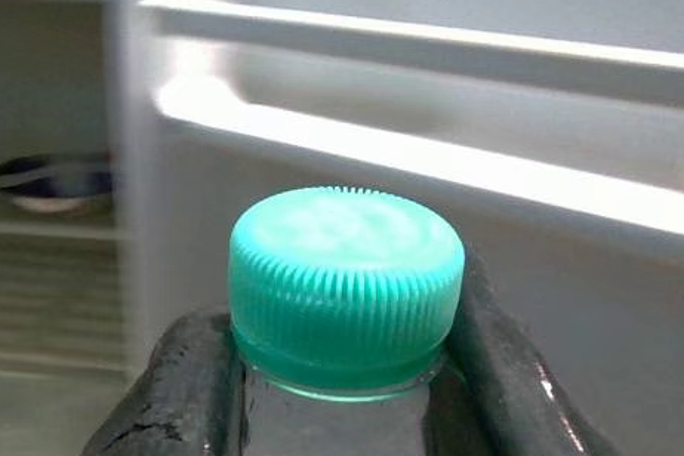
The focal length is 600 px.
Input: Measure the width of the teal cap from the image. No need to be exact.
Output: 3 cm wide.
